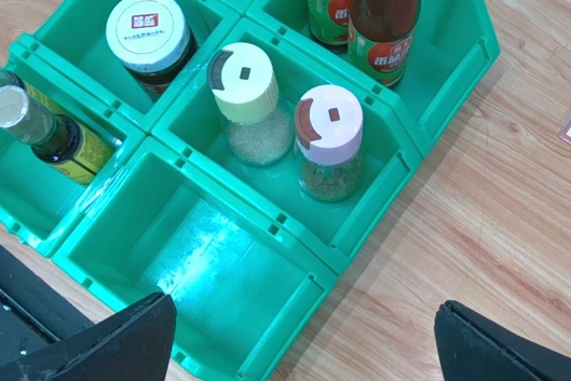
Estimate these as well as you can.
Along the tool's pointing axis, how far past the tip is the white-capped jar near [147, 31] (inches)? -> 10.6
so is the white-capped jar near [147, 31] left of the tool tip or what
(Y/N) -> Y.
